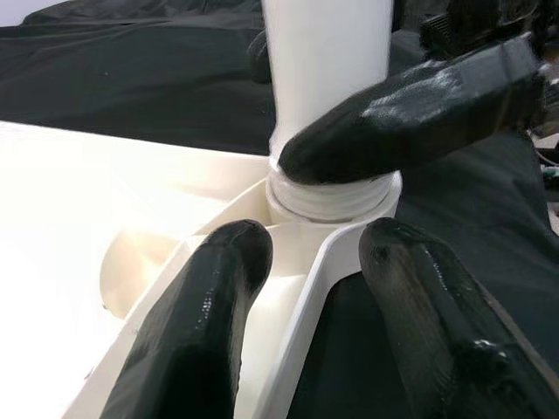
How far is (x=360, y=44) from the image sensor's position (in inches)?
4.19

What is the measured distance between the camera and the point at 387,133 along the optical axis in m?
0.097

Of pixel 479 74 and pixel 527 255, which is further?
pixel 527 255

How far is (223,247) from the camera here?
8.0 cm

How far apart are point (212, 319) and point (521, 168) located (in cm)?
22.8

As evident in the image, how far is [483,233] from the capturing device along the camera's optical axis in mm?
191

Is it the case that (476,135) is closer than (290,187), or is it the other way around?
(476,135)

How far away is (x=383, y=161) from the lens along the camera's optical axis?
4.04 inches

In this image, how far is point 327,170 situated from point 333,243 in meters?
0.036

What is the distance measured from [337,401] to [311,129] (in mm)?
102

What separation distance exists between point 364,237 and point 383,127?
3.3 cm

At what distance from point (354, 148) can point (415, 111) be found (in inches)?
0.73

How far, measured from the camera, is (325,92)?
114 mm

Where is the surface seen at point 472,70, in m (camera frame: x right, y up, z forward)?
(0.050, 0.036, 0.093)

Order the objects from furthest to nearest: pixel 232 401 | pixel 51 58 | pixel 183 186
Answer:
pixel 51 58
pixel 183 186
pixel 232 401

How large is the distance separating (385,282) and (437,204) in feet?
0.472

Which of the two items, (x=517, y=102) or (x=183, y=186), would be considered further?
(x=183, y=186)

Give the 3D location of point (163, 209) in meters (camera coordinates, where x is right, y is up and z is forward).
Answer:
(-0.069, -0.001, 0.211)

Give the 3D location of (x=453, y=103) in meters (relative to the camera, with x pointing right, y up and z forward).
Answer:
(0.045, 0.027, 0.093)

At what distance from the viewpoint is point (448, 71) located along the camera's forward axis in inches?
3.77

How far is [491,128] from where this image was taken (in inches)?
3.85

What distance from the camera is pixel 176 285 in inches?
2.71

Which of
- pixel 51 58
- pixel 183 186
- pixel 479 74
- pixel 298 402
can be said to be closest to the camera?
pixel 479 74
